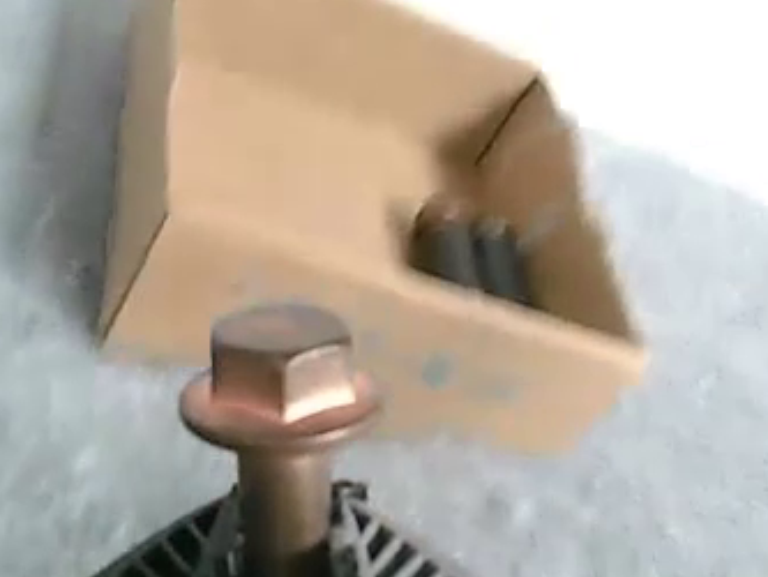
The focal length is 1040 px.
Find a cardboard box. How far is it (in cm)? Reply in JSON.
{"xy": [298, 114], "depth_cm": 39.2}
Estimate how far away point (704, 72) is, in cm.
48.8
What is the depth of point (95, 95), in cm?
34.8
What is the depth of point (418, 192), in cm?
39.6
